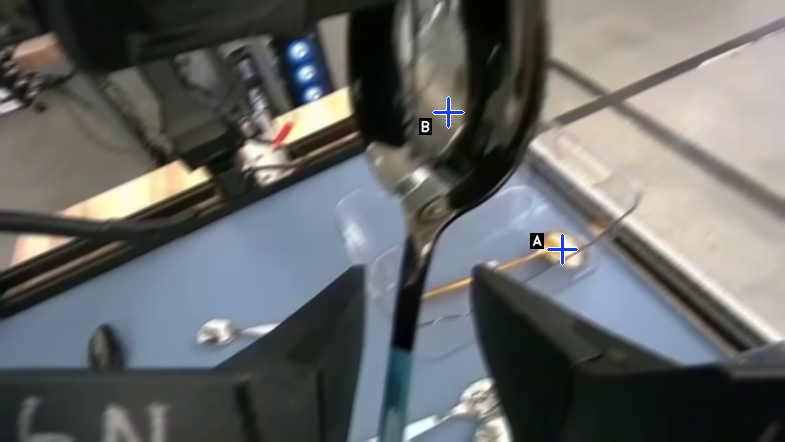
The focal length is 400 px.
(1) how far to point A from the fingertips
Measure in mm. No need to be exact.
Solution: My estimate: 371 mm.
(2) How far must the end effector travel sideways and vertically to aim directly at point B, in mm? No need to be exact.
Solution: Move the gripper 2 mm to the right and 47 mm up.
